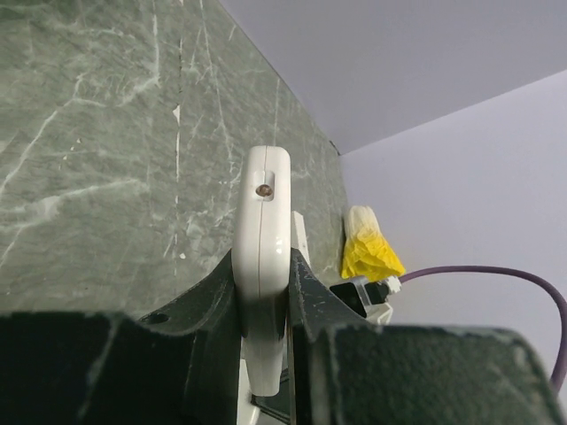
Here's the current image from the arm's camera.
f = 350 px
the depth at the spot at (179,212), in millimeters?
approximately 335 millimeters
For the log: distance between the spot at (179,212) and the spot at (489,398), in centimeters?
approximately 32.7 centimeters
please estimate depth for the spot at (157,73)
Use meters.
approximately 0.369 meters
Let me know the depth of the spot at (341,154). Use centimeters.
approximately 102.2 centimeters
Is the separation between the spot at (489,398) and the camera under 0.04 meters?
yes
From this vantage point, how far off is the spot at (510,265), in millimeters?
approximately 723 millimeters
